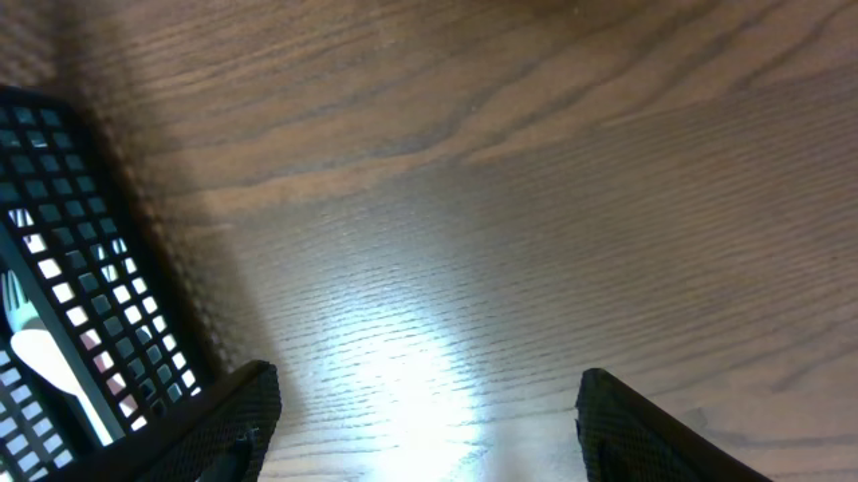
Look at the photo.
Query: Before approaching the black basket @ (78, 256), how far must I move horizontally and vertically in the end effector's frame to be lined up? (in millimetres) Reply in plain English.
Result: Aligning the claw with the black basket @ (78, 256) in the gripper's own frame takes 171 millimetres to the left and 25 millimetres down.
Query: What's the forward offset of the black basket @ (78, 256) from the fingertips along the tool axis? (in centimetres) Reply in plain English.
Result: The approach depth from the fingertips to the black basket @ (78, 256) is about 12 centimetres.
